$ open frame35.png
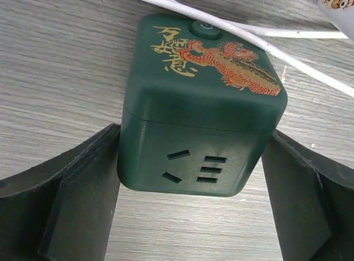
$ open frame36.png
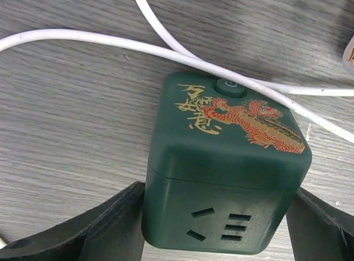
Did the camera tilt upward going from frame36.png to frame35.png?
no
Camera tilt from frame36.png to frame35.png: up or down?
down
